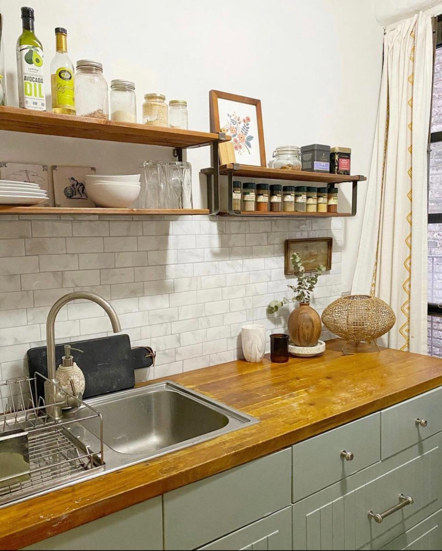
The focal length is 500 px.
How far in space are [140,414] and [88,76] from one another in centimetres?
119

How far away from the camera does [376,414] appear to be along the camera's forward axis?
1813 mm

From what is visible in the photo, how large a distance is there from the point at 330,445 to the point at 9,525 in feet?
3.29

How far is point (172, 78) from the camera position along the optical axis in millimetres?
2053

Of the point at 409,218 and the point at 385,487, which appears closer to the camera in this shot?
the point at 385,487

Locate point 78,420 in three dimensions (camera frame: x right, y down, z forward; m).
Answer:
(-0.38, 0.39, 1.35)

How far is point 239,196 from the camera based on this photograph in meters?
2.15

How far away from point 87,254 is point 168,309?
42 cm

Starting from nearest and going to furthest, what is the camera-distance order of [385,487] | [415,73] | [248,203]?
1. [385,487]
2. [248,203]
3. [415,73]

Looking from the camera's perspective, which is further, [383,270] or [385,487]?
[383,270]

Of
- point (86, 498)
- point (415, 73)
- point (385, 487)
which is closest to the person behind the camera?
point (86, 498)

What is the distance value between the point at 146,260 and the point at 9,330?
1.88 ft

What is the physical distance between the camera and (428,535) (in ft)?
6.65

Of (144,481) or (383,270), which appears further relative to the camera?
(383,270)

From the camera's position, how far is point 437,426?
2.09 meters

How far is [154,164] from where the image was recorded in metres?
1.89

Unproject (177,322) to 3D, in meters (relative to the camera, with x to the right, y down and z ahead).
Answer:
(-0.18, 0.20, 2.13)

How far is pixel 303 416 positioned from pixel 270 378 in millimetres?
410

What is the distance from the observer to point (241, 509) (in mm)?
1414

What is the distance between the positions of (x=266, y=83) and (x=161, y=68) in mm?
602

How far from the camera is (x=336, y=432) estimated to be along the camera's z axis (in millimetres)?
1681

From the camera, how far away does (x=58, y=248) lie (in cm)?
179

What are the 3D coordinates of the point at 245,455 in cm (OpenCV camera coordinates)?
(7, 51, 142)
